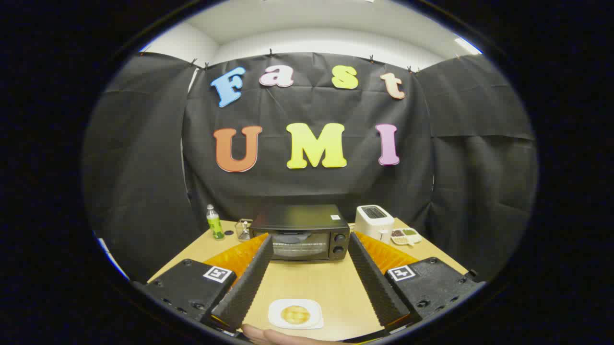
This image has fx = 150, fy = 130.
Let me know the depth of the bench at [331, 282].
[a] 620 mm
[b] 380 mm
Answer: [b]
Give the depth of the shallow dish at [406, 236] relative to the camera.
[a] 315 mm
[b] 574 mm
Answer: [b]
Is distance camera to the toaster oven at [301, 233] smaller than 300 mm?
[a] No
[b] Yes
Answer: [a]
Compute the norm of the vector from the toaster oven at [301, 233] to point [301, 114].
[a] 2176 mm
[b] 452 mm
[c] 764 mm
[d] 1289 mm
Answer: [c]
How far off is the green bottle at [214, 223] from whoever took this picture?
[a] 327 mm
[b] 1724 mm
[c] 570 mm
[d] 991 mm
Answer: [c]
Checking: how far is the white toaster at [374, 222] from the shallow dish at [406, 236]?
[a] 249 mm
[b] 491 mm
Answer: [a]
